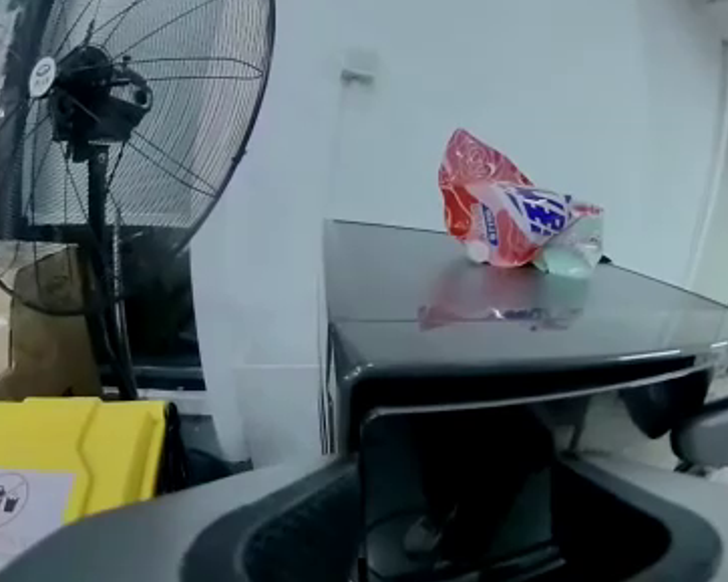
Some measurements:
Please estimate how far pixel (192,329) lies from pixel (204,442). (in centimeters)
49.6 cm

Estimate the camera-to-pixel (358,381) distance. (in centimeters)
Its depth is about 9.6 cm.

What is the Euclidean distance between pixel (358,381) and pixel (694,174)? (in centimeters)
They're about 201.3 cm apart.

